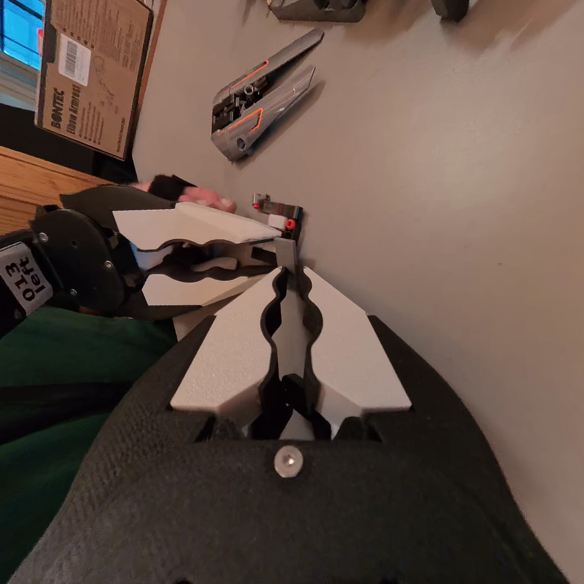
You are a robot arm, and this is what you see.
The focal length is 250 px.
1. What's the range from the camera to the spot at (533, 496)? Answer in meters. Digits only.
0.078
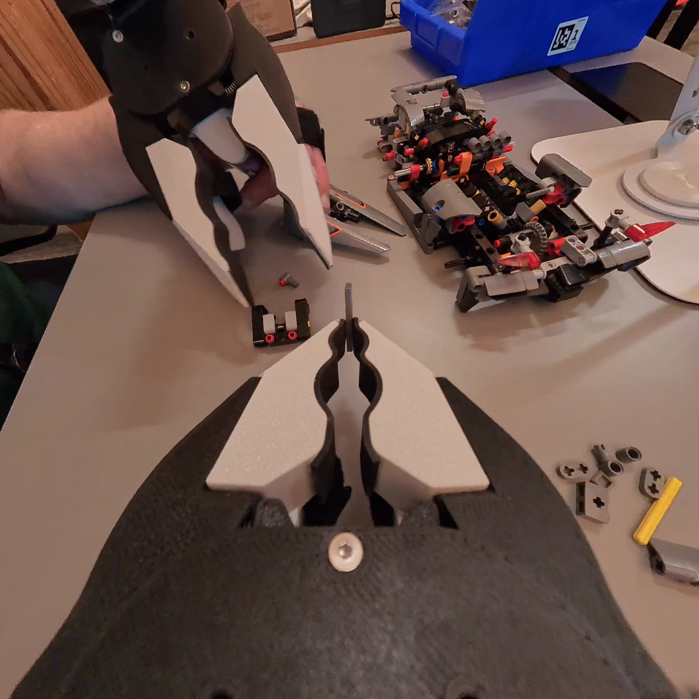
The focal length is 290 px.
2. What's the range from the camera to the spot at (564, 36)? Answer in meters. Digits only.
0.373
